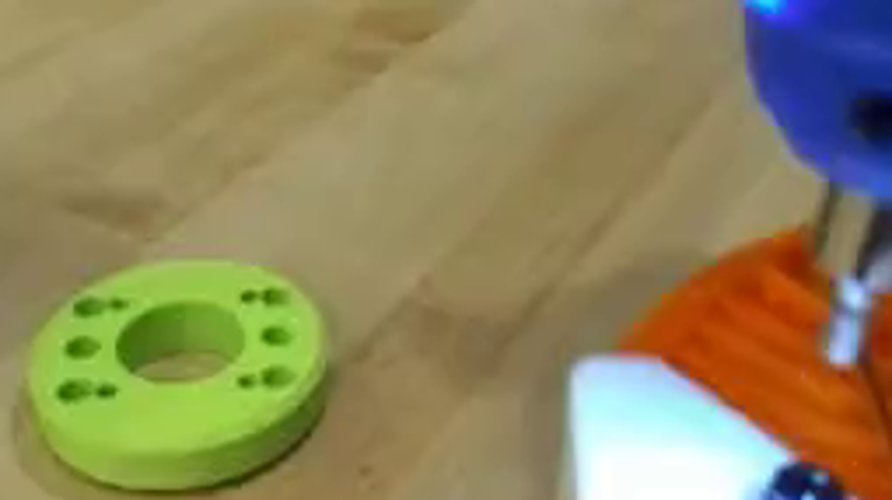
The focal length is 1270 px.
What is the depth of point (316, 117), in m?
0.537
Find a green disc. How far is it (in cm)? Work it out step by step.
Location: (152, 431)
Edges: (29, 375), (323, 375)
Size in pixels = 323 - 29 = 294 px
Real size: about 8.4 cm
Distance from the camera = focal length * real size / size in pixels = 1270 * 8.4 / 294 = 36.3 cm
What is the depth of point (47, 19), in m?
0.597
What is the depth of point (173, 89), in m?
0.549
